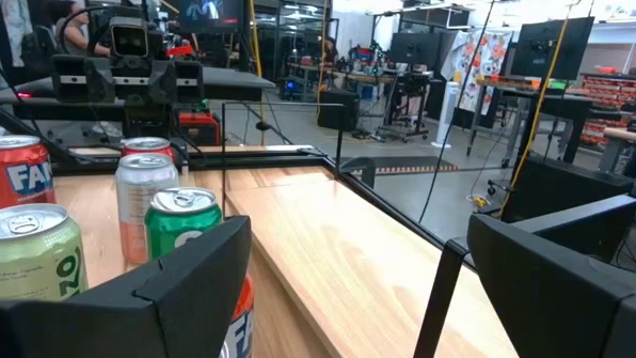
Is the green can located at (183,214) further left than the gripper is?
yes
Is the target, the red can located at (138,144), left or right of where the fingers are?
left
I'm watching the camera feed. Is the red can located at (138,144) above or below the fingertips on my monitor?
above
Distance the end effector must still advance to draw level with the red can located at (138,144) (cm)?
33.0 centimetres
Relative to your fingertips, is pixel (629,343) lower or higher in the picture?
lower
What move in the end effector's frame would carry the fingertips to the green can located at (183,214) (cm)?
left: 13.7 centimetres, down: 8.2 centimetres, forward: 16.1 centimetres
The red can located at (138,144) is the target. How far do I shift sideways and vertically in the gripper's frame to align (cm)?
left: 26.4 centimetres, down: 7.2 centimetres
